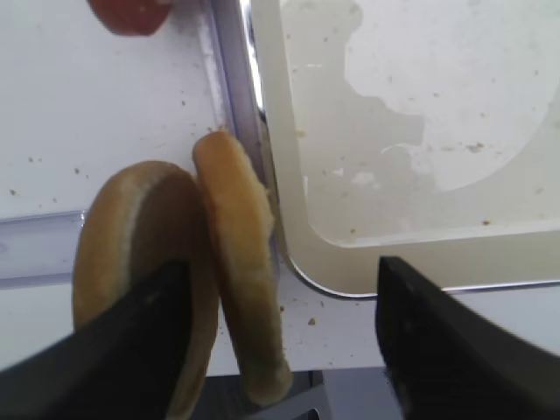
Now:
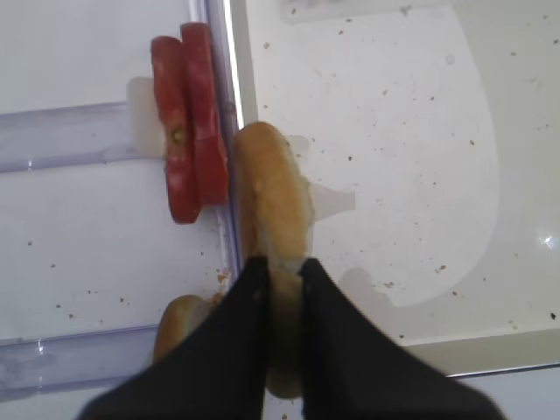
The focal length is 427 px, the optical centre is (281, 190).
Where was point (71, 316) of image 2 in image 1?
[13, 192]
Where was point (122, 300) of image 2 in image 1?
[77, 171]
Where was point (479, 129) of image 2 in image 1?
out of view
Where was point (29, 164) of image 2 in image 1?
out of view
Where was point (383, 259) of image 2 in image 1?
[469, 107]
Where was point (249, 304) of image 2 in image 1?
on the gripper
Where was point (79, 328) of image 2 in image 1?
[26, 209]
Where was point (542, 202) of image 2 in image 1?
out of view
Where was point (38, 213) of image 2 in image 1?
out of view
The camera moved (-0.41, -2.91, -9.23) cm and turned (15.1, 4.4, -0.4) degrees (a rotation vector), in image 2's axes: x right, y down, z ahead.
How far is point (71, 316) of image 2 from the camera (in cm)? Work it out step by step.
Match in image 1: (13, 192)
Lens distortion: small
Without the rotation = (13, 192) rotated by (-15.1, -4.4, 0.4) degrees = (-47, 309)
Disparity in x = -47 - 71 = -118 px
Pixels from centre = -47 - 281 = -328 px
Depth = (focal length * move right - pixels from centre * move ahead) / disparity = (427 * (-0.41) - (-328) * (-9.23)) / (-118) = (-175.07 - 3027.44) / (-118) = -3202.51 / (-118) = 27.1 cm
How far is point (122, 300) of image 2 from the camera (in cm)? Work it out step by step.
Match in image 1: (77, 171)
Lens distortion: small
Without the rotation = (77, 171) rotated by (-15.1, -4.4, 0.4) degrees = (29, 285)
Disparity in x = 29 - 122 = -93 px
Pixels from centre = 29 - 281 = -252 px
Depth = (focal length * move right - pixels from centre * move ahead) / disparity = (427 * (-0.41) - (-252) * (-9.23)) / (-93) = (-175.07 - 2325.96) / (-93) = -2501.03 / (-93) = 26.9 cm
